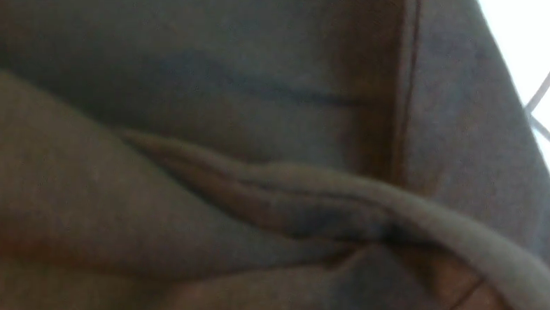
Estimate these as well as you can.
The depth of the spot at (502, 3) is 16.4 centimetres.
Measured from the camera, the spot at (539, 101) is 16.6 centimetres away.
The spot at (534, 10) lies at roughly 16.6 centimetres from the camera.
The nearer to the camera, of the spot at (125, 113) and the spot at (531, 90), is the spot at (125, 113).
Measured from the camera, the spot at (350, 31) is 15.1 centimetres away.
The distance of the spot at (534, 10) from the spot at (539, 101) is about 2.4 centimetres.
